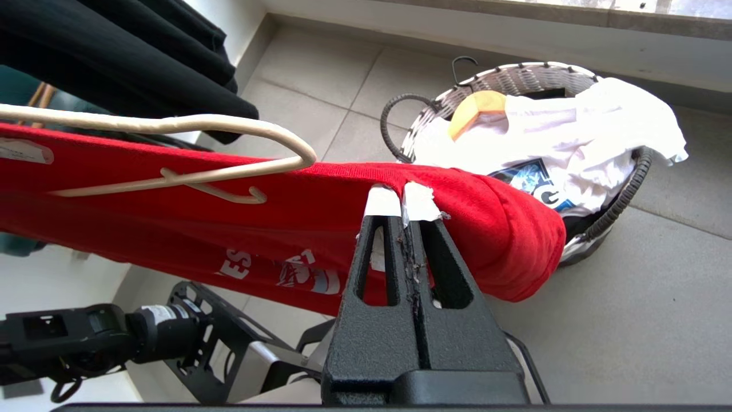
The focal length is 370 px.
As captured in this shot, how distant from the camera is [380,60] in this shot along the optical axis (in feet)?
4.087

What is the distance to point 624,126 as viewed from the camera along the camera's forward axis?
0.498 m

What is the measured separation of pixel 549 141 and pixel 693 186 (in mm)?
419

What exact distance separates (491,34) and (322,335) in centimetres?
79.9

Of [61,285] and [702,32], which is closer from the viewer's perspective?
[702,32]

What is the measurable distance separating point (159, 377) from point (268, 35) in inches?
56.79

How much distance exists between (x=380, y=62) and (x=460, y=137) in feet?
2.265

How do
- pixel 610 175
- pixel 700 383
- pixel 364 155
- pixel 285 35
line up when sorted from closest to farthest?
pixel 610 175 < pixel 700 383 < pixel 364 155 < pixel 285 35

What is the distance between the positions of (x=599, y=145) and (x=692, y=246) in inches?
15.72

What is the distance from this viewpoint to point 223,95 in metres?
0.590

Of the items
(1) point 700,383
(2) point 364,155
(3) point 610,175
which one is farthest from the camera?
(2) point 364,155

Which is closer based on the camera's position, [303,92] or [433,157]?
[433,157]

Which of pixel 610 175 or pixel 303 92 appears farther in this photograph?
pixel 303 92

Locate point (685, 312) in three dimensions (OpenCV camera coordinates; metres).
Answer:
(0.595, 0.199, 0.684)

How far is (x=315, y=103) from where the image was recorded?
4.435ft

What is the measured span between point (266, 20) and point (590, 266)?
58.68 inches

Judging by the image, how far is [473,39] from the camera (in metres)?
0.939

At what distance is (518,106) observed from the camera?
603 mm

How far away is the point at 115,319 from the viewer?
1.730ft

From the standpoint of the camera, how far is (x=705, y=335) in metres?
0.662

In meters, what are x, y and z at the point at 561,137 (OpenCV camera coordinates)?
(0.292, -0.104, 0.555)

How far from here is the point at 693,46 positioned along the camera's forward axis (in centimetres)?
62.2

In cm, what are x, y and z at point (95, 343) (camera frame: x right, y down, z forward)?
(-36.1, 18.3, 48.3)
